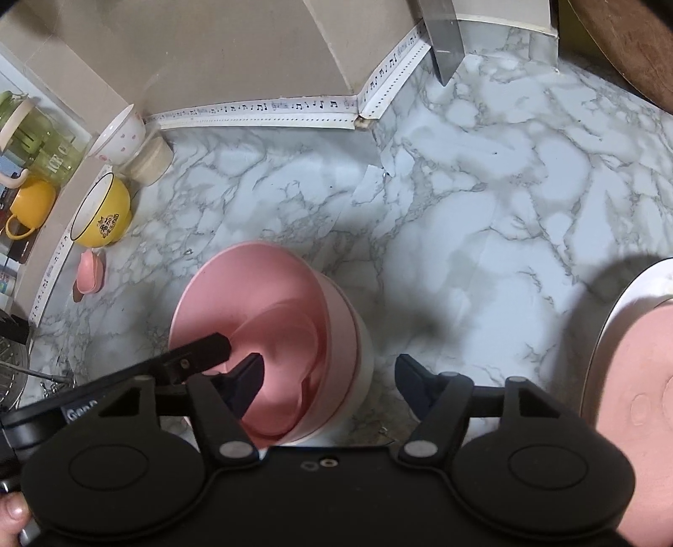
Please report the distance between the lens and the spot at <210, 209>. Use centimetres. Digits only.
34.9
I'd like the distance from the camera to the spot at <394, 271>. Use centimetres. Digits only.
23.0
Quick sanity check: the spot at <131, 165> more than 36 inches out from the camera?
No
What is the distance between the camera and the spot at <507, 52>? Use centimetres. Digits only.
26.2
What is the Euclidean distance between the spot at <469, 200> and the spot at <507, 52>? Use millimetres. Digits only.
254
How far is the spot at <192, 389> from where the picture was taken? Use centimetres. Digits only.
8.3
